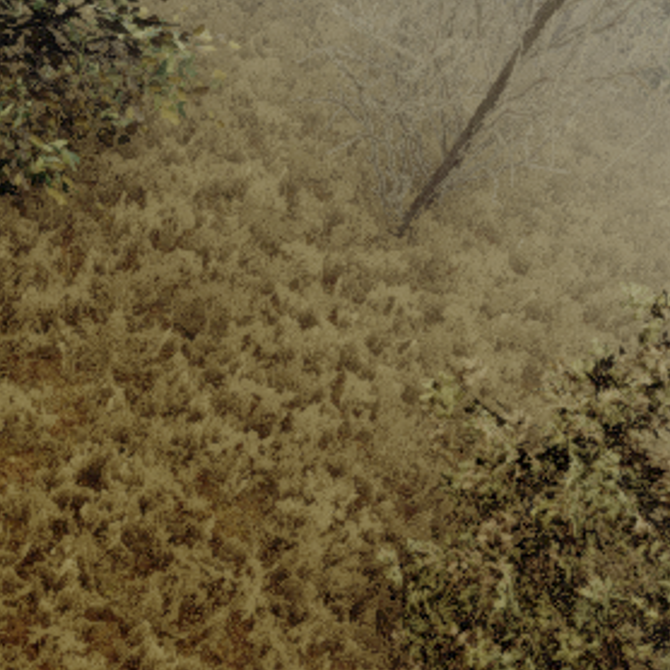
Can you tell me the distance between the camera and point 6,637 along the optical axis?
511 cm

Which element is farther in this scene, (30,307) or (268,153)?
(268,153)

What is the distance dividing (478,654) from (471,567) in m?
0.52

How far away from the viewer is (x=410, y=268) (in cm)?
894

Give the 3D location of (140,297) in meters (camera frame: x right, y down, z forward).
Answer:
(-1.83, -0.35, 7.18)

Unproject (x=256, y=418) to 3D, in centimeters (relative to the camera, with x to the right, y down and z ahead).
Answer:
(-72, 76, 701)

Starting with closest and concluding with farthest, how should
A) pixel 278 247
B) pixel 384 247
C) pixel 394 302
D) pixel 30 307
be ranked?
1. pixel 30 307
2. pixel 394 302
3. pixel 278 247
4. pixel 384 247

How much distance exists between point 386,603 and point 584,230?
769cm

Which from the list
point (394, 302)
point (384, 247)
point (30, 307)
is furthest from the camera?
point (384, 247)

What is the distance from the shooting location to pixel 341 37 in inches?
501

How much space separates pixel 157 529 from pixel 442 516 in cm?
260

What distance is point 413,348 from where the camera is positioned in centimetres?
822

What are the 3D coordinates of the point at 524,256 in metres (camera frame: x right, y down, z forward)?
(2.53, -1.05, 10.53)

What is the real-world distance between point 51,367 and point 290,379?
7.54 ft

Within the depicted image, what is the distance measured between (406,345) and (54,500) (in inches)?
169

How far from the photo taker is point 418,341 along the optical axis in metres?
8.60

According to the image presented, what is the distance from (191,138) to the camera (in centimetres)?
949

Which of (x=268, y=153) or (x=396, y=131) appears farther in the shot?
(x=396, y=131)

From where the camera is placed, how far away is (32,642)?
492cm

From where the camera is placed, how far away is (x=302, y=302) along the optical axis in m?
8.01

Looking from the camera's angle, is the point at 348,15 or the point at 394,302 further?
the point at 348,15

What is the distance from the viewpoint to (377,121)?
11.8m

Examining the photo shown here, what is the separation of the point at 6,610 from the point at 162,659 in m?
1.09
